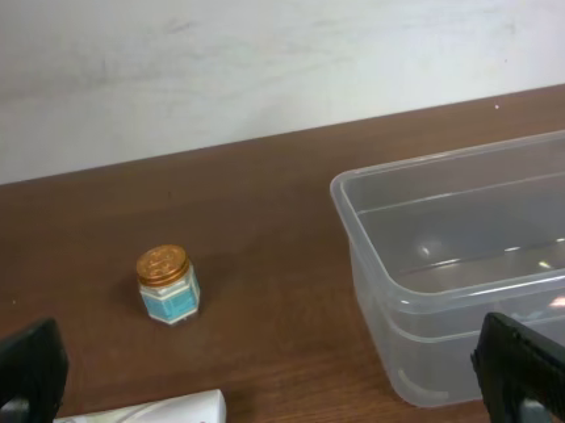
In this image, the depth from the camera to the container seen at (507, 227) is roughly 33.8 cm.
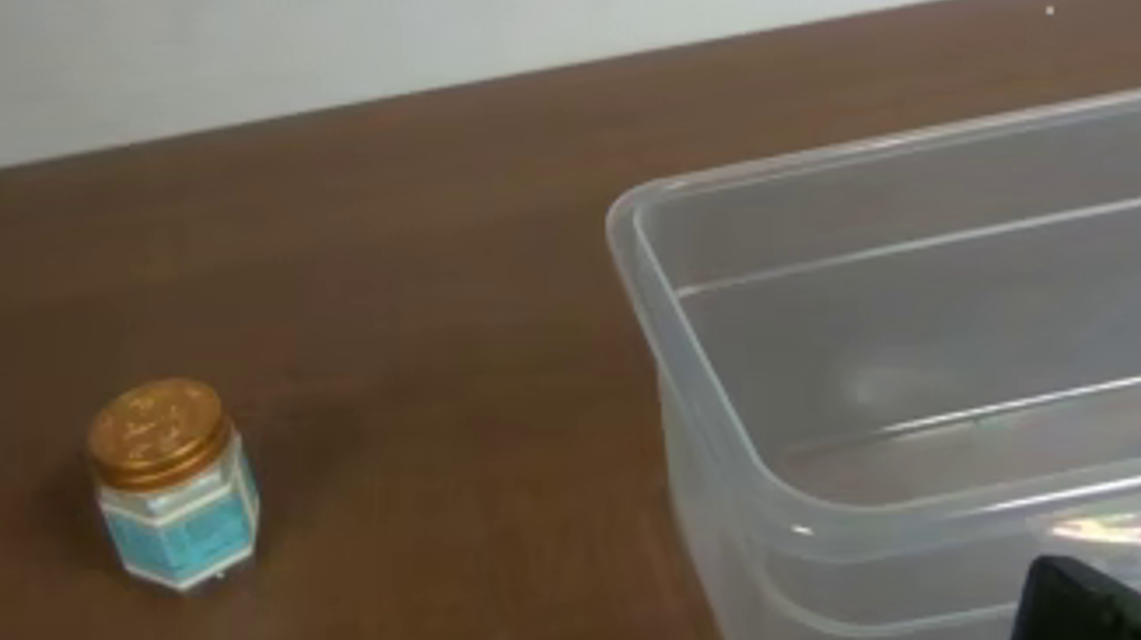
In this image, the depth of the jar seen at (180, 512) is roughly 31.6 cm.
